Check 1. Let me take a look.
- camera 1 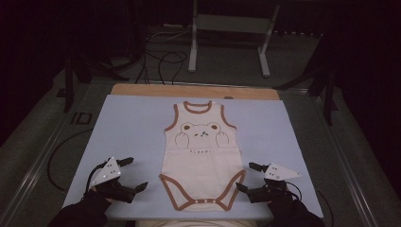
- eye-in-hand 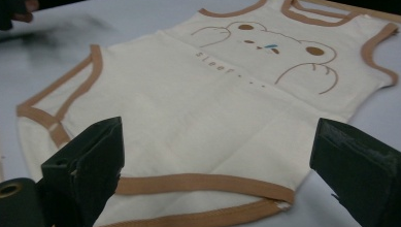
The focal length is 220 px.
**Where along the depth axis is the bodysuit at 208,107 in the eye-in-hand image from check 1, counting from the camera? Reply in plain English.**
The depth is 211mm.

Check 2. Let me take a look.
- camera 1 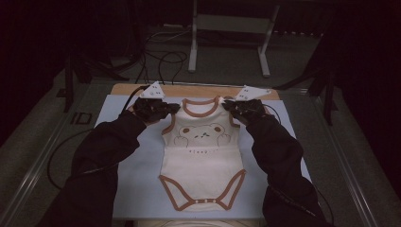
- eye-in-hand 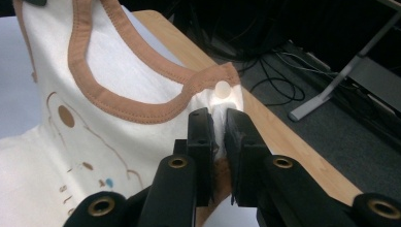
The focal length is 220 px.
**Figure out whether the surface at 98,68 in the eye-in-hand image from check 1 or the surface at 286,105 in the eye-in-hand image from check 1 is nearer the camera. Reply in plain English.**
The surface at 286,105 in the eye-in-hand image from check 1 is closer to the camera.

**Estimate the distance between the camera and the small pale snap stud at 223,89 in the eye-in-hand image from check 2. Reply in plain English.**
98mm.

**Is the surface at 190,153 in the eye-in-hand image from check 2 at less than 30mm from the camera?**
no

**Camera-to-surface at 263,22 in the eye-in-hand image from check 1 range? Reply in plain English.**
The depth is 358mm.

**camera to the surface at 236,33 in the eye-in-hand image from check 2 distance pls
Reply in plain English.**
Estimated at 1572mm.

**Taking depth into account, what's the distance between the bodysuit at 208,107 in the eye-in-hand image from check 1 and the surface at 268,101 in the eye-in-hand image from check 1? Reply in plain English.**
57mm

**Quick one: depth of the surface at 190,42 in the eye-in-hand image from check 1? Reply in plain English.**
About 314mm from the camera.

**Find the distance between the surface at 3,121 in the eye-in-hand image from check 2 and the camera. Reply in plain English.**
Its depth is about 279mm.

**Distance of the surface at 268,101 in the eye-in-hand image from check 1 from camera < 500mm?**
yes

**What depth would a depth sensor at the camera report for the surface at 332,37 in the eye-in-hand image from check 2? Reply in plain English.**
Estimated at 1903mm.

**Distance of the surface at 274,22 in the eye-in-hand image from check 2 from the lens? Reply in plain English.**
Roughly 1550mm from the viewpoint.

